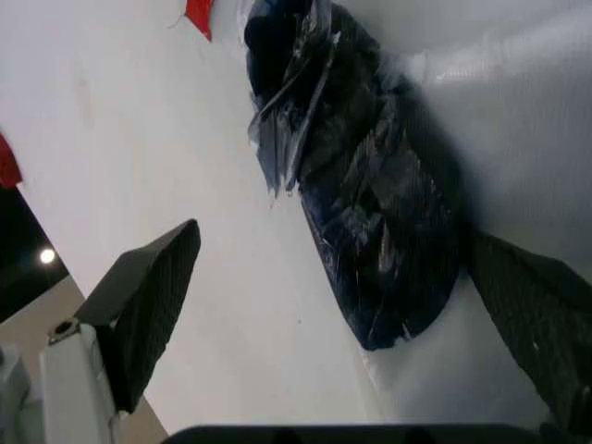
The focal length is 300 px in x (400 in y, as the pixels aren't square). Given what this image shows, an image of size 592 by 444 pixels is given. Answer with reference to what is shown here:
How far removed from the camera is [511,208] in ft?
0.331

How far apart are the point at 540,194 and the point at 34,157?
779 mm

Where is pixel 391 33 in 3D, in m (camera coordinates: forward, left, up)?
(0.120, -0.040, 0.057)

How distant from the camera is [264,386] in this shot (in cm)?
30.8

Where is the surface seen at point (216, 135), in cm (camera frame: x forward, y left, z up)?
(21.8, 5.5, 4.8)

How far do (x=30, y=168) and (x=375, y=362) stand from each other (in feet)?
2.624

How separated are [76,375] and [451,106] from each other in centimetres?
12.2

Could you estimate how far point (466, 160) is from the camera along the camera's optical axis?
0.349 feet

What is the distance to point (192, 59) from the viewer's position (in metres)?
0.206

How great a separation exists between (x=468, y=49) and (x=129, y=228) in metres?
0.401

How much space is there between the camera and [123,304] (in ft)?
0.246

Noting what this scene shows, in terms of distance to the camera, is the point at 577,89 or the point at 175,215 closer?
the point at 577,89

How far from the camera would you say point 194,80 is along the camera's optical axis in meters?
0.212

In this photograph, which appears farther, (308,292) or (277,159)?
(308,292)

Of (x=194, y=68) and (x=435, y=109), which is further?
(x=194, y=68)

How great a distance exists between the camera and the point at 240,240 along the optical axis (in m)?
0.243

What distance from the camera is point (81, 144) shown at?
0.395 metres

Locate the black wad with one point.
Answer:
[370, 204]
